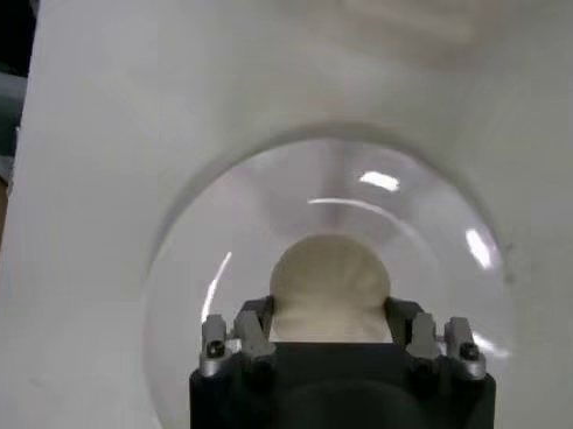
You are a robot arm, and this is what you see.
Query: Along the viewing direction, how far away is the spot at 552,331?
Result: 14.0in from the camera.
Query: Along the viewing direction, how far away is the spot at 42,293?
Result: 13.3in from the camera.
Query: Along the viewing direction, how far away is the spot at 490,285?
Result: 13.4in from the camera.
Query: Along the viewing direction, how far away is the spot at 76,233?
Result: 13.3in from the camera.
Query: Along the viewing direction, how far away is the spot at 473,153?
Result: 13.9in from the camera.
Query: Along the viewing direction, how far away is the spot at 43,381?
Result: 13.2in from the camera.
